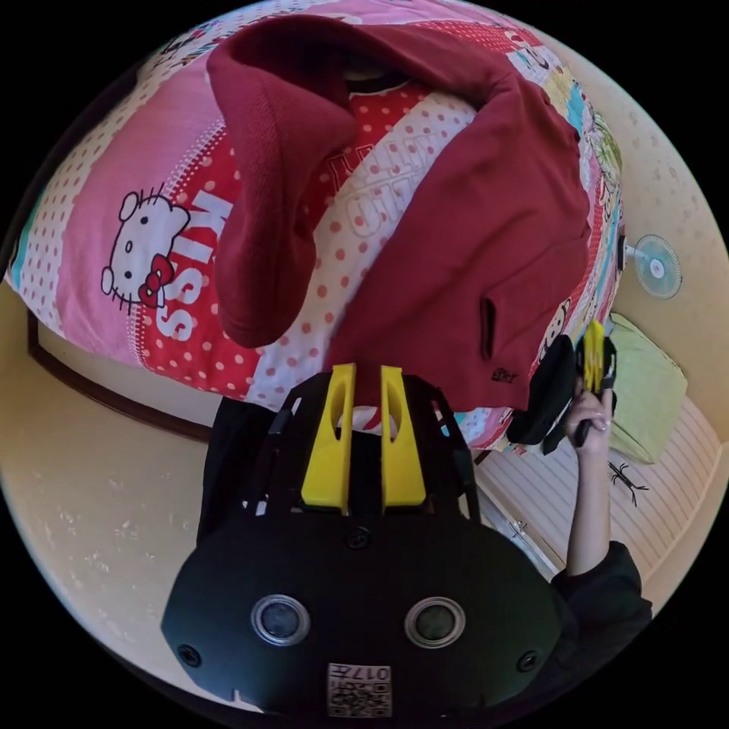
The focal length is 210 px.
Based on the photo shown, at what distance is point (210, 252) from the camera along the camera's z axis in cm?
10.8

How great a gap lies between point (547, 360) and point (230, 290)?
0.680 m

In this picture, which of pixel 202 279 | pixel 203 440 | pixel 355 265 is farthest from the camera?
pixel 203 440

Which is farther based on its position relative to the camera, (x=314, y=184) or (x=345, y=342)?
(x=345, y=342)

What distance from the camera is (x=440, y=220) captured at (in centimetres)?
16.3

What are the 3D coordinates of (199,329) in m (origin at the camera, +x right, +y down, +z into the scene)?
(-0.126, -0.032, 0.130)

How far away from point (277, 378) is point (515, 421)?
652 millimetres

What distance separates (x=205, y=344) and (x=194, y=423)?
3.343ft

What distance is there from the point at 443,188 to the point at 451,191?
0.012m

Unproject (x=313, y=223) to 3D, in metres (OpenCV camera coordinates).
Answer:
(-0.039, -0.107, 0.130)

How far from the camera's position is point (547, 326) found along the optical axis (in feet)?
1.285

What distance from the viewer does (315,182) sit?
0.382 ft

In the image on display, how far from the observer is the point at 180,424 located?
0.756 m

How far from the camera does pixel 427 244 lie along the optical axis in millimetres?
170

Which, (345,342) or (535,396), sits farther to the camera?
(535,396)

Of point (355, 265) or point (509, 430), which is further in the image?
point (509, 430)

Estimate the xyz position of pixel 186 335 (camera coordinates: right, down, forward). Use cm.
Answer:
(-13.8, -2.8, 12.8)

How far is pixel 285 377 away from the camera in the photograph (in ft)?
0.590

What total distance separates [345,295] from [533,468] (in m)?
2.959

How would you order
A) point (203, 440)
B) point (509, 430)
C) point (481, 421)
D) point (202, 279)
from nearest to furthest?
point (202, 279), point (481, 421), point (509, 430), point (203, 440)

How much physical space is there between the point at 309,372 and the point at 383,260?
4.56 inches

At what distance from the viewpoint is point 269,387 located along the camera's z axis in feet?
0.591

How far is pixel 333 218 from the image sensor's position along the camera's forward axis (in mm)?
134
